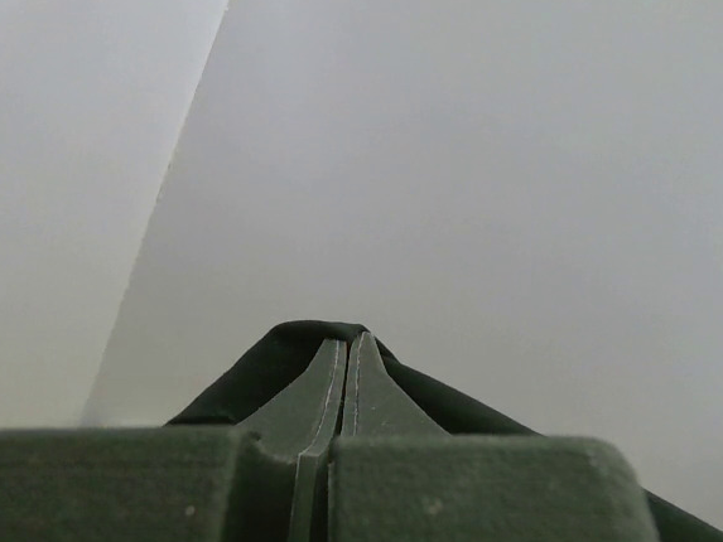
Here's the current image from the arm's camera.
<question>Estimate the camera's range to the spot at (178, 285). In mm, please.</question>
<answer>743</answer>
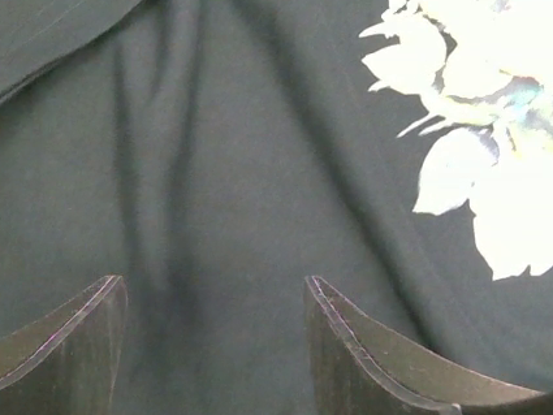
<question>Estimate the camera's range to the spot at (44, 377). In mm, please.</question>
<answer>84</answer>
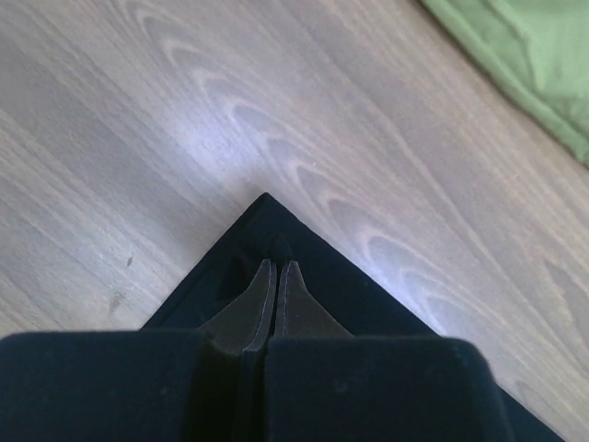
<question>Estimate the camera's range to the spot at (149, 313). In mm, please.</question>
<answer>210</answer>
